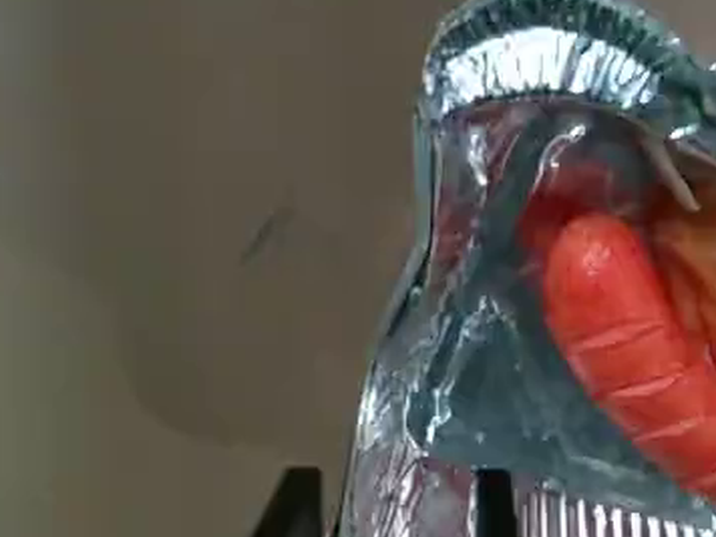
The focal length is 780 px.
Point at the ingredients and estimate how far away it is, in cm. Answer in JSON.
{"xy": [700, 367], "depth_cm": 18.1}
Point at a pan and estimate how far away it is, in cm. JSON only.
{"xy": [489, 348], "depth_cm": 18.3}
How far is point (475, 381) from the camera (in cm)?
18.4
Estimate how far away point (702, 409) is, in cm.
18.2
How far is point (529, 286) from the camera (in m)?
0.177
